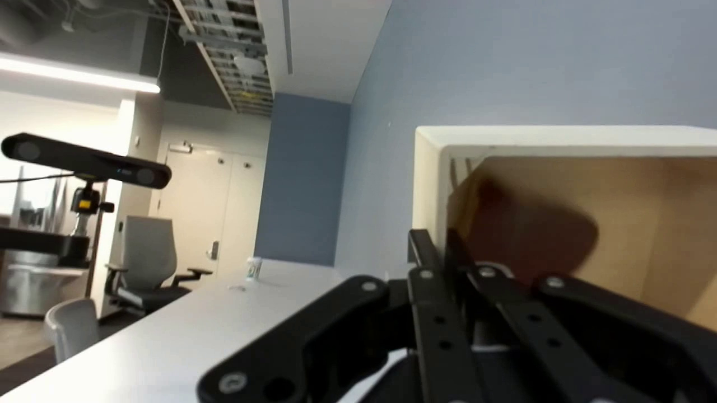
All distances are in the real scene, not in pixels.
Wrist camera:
point column 329, row 258 / point column 541, row 26 distance: 6.8 feet.
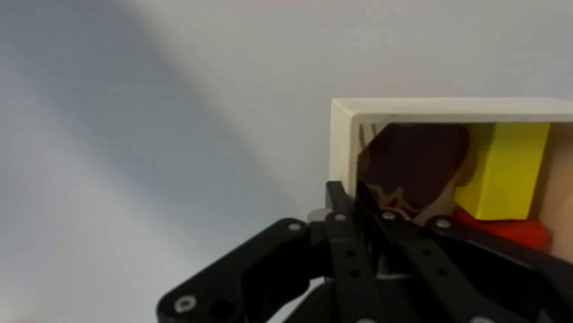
point column 183, row 14 / point column 59, row 237 distance: 0.8 feet.
